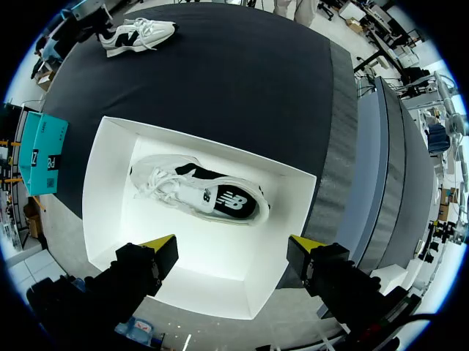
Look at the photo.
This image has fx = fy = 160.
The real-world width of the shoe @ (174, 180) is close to 3.3 inches.
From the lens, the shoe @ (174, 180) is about 10.1 inches away.
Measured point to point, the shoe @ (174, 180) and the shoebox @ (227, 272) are 10.6 inches apart.
